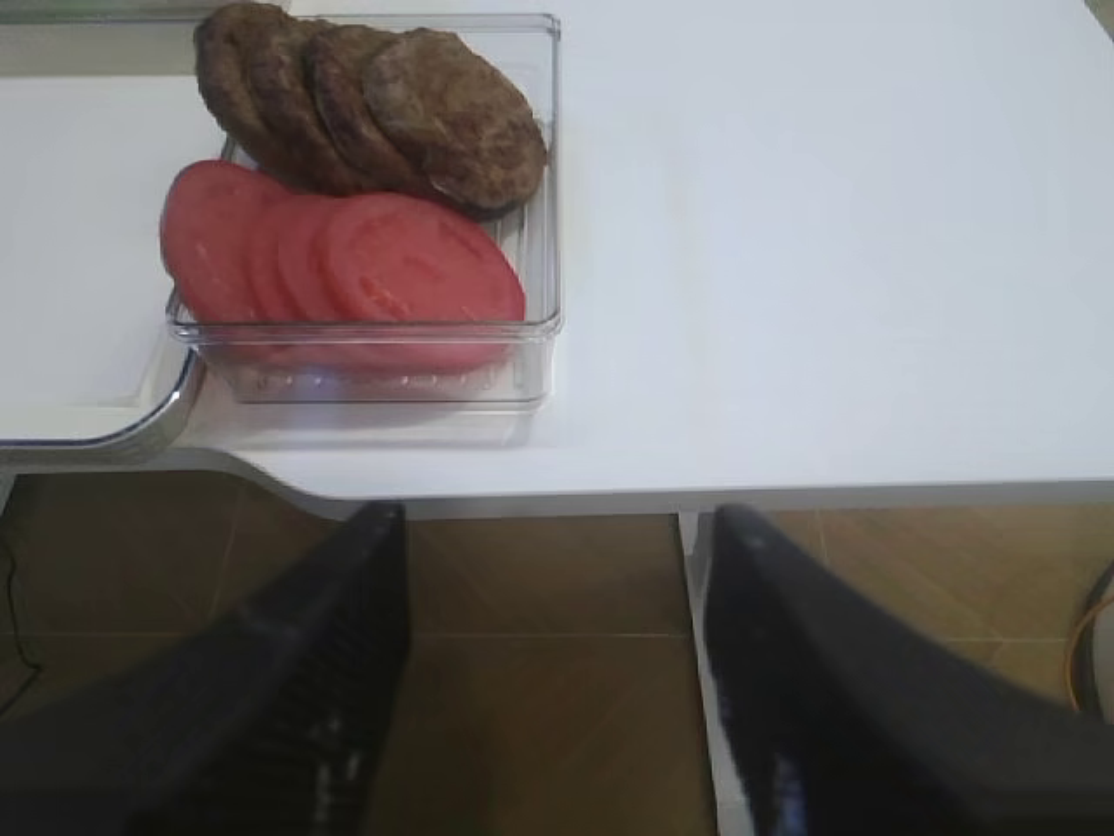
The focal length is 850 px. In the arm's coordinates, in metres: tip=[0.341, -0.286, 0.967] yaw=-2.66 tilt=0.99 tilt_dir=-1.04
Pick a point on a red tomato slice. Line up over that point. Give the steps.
Red tomato slice: pixel (218, 199)
Spot straight below the gripper: (599, 782)
Gap right in the image ≈ -0.132 m
Gap up in the image ≈ 0.188 m
Image right, in the arm's axes = (cos(yaw), sin(yaw)) = (cos(-2.66), sin(-2.66)) = (-0.886, -0.463)
Image up, in the arm's axes = (-sin(yaw), cos(yaw)) = (0.463, -0.886)
Move = gap right · image right + gap up · image up = -0.132 · (-0.886, -0.463) + 0.188 · (0.463, -0.886) = (0.204, -0.105) m
New position = tip + move = (0.341, -0.286) + (0.204, -0.105) = (0.545, -0.391) m
Distance to move = √(0.204² + (-0.105)²) = 0.229 m
Lined up to begin with (within 0.02 m)? 0.229 ≥ 0.02, so no
